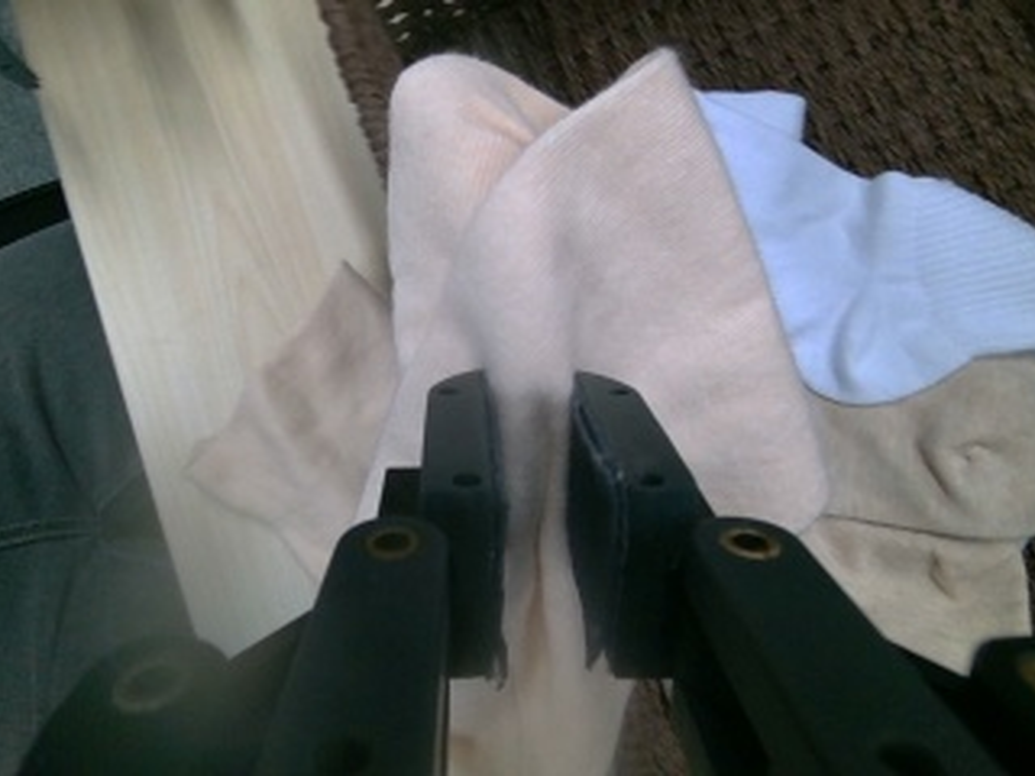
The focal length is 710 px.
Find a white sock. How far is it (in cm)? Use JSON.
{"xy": [913, 276], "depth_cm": 24.9}
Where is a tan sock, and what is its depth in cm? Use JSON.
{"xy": [962, 486], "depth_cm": 22.5}
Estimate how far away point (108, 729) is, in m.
0.05
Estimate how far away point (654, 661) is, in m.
0.08
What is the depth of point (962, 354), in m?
0.24
